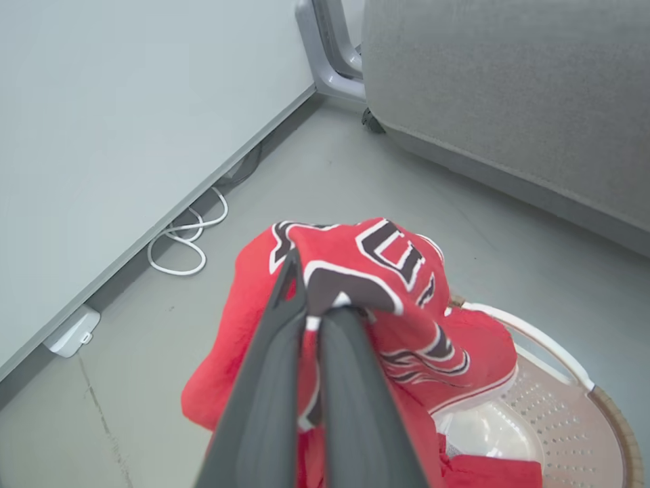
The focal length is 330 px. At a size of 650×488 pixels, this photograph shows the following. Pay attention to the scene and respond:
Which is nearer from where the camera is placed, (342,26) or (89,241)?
(89,241)

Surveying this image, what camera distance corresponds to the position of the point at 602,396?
0.850 feet

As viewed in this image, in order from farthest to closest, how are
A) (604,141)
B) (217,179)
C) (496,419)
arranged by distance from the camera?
1. (217,179)
2. (496,419)
3. (604,141)

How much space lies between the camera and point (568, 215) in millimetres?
436

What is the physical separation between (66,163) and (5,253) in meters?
0.161

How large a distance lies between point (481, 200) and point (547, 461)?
1.235 feet

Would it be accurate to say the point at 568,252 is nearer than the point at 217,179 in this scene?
Yes

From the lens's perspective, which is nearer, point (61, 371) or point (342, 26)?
point (61, 371)

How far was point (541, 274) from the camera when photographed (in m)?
0.479

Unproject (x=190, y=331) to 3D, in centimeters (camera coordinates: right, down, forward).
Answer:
(-23.2, 15.1, 57.1)

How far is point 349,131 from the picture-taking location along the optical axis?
746mm

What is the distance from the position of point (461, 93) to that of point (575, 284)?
0.306 m

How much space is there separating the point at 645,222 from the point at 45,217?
773 mm

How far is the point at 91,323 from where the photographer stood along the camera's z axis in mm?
619

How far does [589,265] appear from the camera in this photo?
46.7 cm

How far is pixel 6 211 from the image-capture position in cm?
43.8

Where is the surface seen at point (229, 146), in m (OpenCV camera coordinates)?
(-0.193, -0.196, 0.656)

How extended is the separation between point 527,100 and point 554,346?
0.251 metres

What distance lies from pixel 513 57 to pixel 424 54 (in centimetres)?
11.1

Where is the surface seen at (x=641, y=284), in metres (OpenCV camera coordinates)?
(0.422, 0.054, 0.437)

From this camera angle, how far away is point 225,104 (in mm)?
605

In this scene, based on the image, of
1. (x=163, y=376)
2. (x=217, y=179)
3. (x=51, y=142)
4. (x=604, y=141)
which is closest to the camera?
(x=604, y=141)

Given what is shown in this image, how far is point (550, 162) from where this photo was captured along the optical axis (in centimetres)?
37.9
